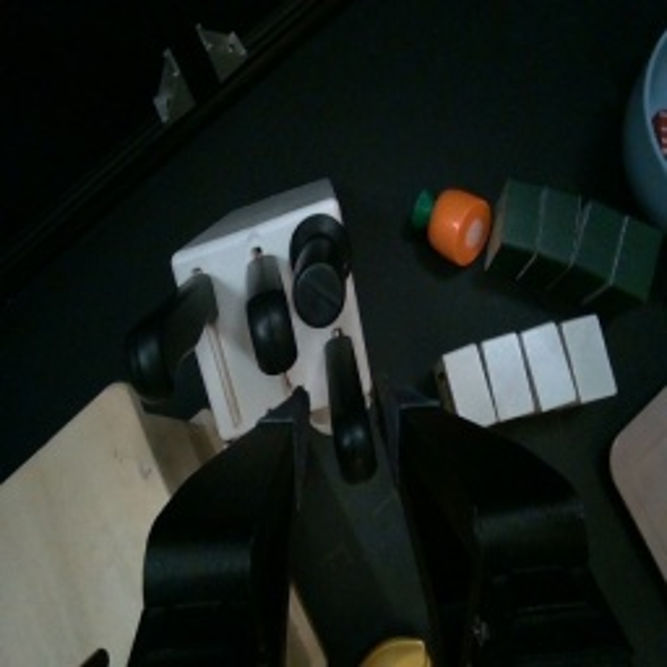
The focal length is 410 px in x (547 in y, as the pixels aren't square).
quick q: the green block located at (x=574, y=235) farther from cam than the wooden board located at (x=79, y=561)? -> yes
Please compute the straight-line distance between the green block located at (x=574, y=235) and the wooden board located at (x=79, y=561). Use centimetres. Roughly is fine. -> 29 cm
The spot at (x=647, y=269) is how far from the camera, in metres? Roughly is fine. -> 0.24 m
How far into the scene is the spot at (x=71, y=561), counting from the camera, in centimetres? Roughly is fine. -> 17 cm
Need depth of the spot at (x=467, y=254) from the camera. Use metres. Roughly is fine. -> 0.27 m
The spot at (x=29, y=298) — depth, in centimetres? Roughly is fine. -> 32 cm
